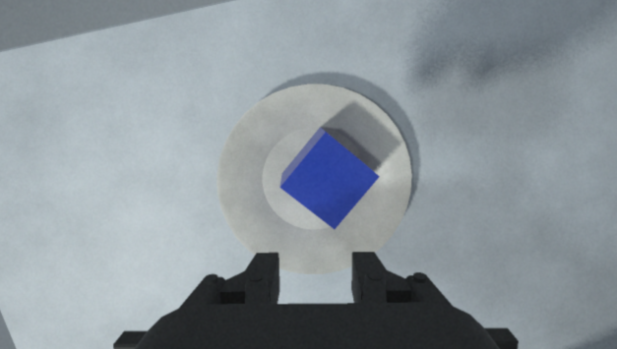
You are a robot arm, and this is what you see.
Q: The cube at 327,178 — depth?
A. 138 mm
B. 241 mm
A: B
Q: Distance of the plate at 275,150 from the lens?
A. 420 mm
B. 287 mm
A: B
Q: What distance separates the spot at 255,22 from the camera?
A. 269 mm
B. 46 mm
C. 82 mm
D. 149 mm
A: A
